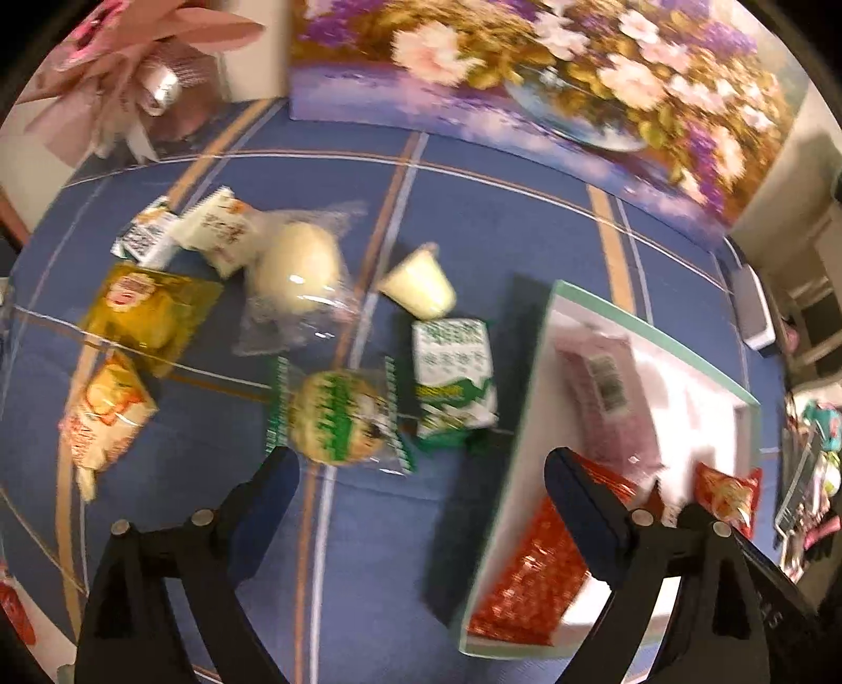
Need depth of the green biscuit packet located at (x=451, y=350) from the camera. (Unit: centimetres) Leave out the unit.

17

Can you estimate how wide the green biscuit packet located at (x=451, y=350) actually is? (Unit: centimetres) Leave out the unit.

4

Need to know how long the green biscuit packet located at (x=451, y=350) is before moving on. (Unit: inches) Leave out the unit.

3

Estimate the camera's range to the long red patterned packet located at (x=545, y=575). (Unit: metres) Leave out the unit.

0.14

